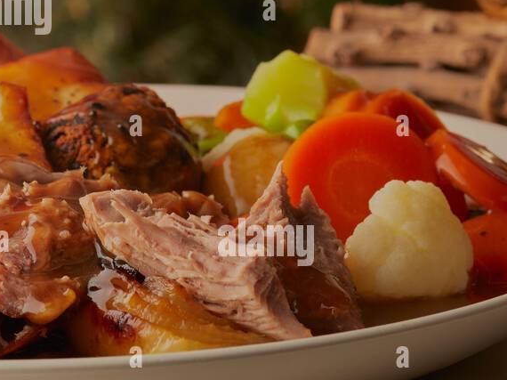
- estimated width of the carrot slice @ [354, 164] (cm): 3.6
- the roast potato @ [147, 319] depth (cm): 46.1
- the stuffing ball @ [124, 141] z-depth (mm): 538
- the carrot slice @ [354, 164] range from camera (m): 0.544
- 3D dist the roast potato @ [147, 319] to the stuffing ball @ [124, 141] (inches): 3.3
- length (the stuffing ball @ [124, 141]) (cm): 4.1
